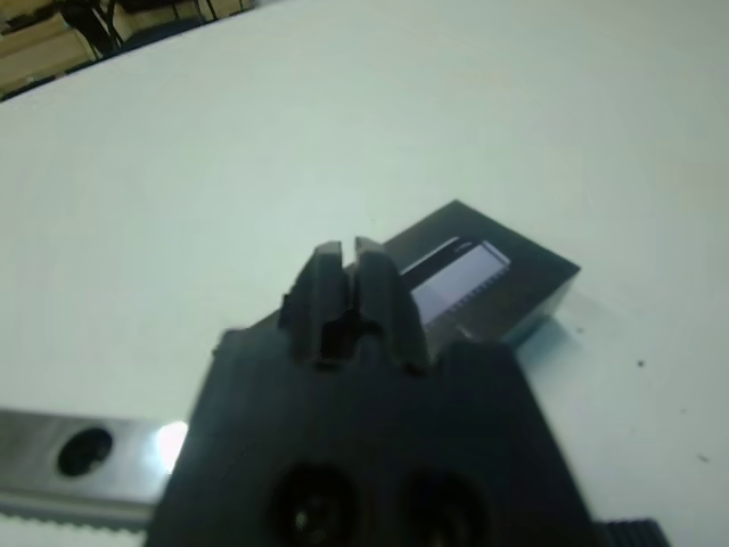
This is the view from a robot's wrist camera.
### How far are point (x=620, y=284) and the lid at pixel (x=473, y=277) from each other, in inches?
2.7 in

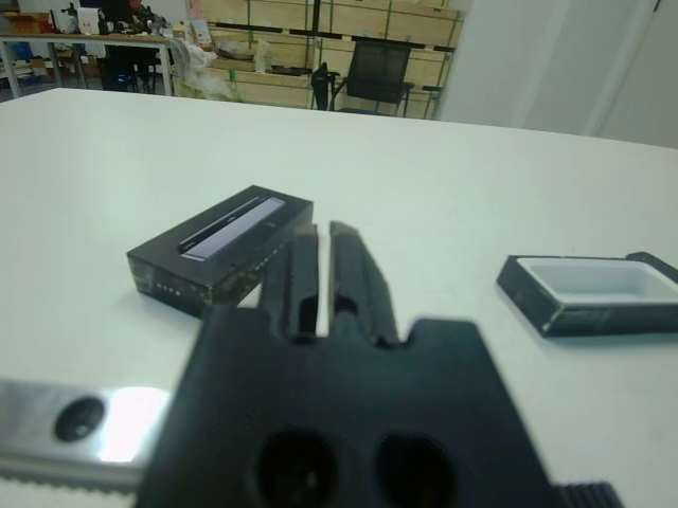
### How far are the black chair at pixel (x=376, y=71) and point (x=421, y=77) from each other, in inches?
18.8 in

